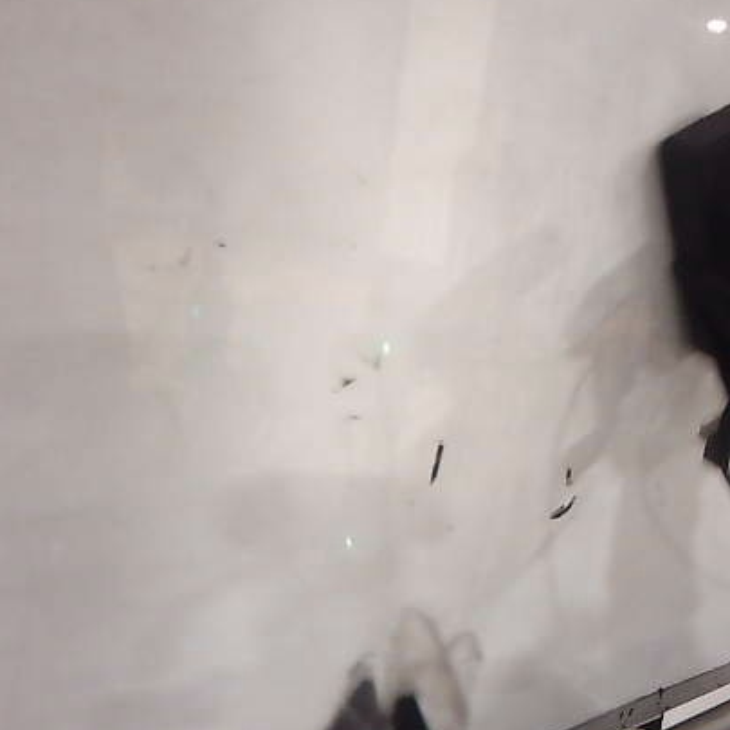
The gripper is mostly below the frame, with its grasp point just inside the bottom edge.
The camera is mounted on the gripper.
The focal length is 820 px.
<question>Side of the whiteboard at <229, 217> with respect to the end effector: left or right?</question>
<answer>Confirmed: left.</answer>
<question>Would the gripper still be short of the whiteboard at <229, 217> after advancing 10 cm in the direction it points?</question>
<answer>yes</answer>
